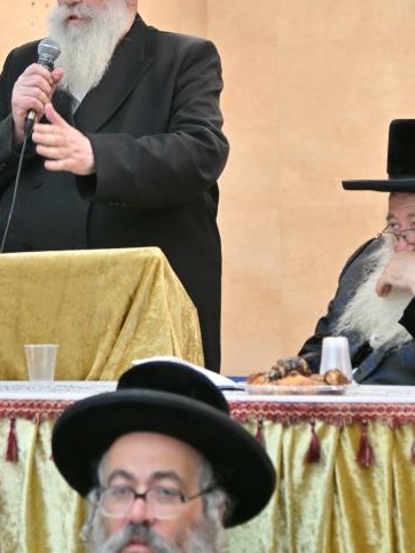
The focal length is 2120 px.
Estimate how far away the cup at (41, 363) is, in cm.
415.0
